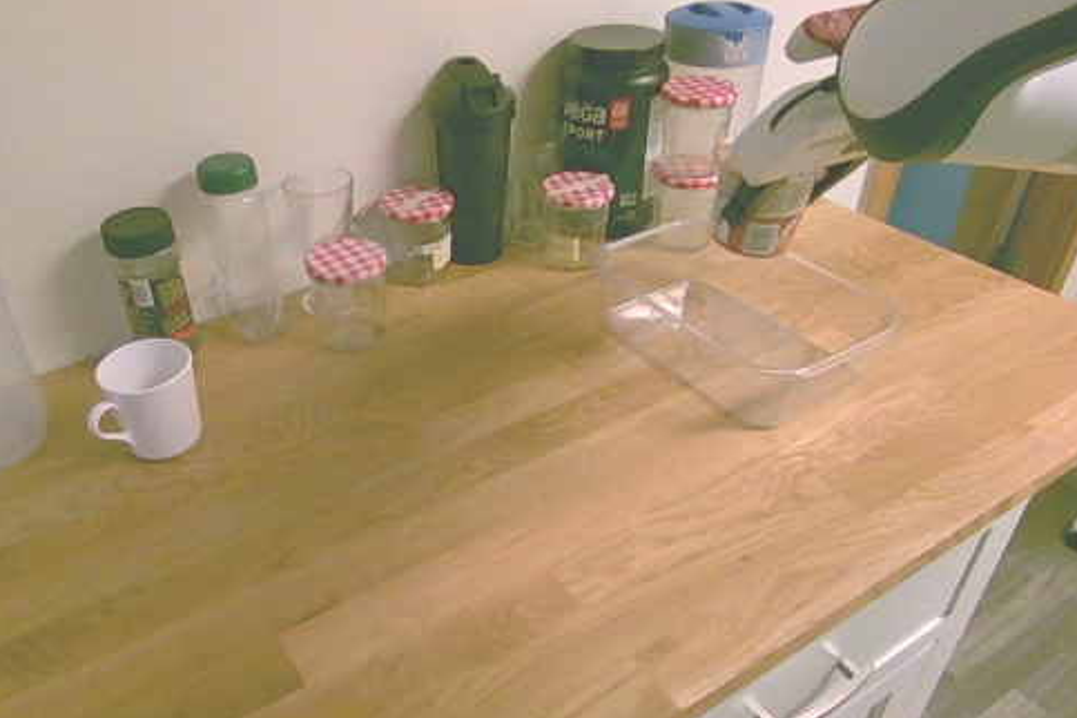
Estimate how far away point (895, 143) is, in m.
0.469
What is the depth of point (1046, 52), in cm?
39.4
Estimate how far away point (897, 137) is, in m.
0.465
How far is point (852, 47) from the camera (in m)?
0.479
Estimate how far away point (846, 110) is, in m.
0.488
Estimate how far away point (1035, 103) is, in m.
0.447
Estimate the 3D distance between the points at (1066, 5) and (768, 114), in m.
0.235
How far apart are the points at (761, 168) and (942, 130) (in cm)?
18.1
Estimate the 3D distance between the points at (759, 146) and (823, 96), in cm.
5.4
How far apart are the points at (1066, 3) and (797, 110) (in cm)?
21.0
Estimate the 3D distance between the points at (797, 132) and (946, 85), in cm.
16.5
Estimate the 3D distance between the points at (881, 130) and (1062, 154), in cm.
10.3
